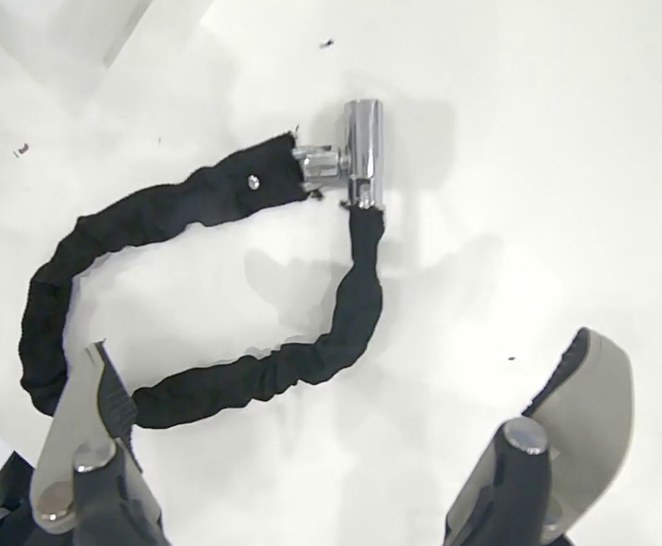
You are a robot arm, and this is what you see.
**Question:** Which object lies further away from the lens, the point at x=654, y=396 or the point at x=236, y=505? Reply in plain English.
**Answer:** The point at x=236, y=505 is more distant.

**Question:** From this vantage point, how far off is the point at x=229, y=310, in centimetres? Reply in plain English.
**Answer:** Maybe 24.2 centimetres.

**Question:** Tell me how far it is between the point at x=12, y=317 and the point at x=267, y=491. (in centimetres) Reply in plain English.
**Answer:** Around 21.4 centimetres, point to point.

**Question:** Checking: how far is the point at x=527, y=429 from my camera right now, in centimetres? Reply in plain English.
**Answer:** Somewhere near 7.8 centimetres.

**Question:** Could you work out the distance between the point at x=229, y=310 and the point at x=527, y=429, in centimetres? Reply in plain English.
**Answer:** Looks like 19.4 centimetres.

